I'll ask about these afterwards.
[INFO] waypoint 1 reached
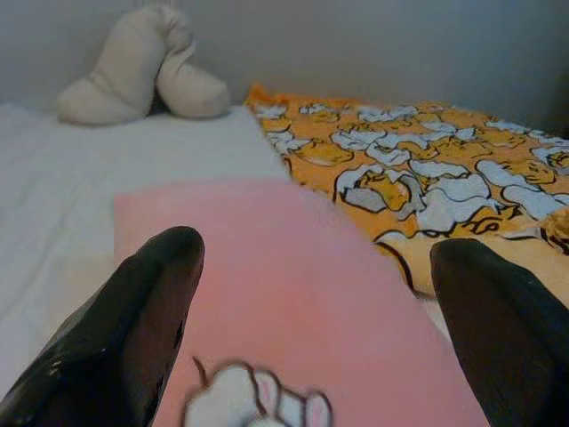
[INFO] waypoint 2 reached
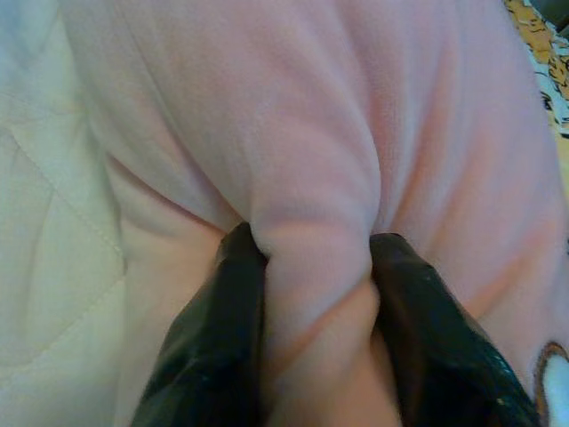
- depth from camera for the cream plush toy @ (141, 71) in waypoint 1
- Approximately 95.4 cm
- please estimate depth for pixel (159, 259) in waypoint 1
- Approximately 7.9 cm
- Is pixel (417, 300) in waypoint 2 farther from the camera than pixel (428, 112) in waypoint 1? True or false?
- False
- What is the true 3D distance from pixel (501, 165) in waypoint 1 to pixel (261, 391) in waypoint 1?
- Approximately 78.3 cm
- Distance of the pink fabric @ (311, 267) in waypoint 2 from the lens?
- Approximately 7.1 cm
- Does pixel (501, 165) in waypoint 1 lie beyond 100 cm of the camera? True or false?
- False
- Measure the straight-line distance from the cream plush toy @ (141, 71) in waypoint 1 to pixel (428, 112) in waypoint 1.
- Approximately 86.1 cm
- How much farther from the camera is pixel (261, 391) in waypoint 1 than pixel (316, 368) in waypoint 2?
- 10.4 cm
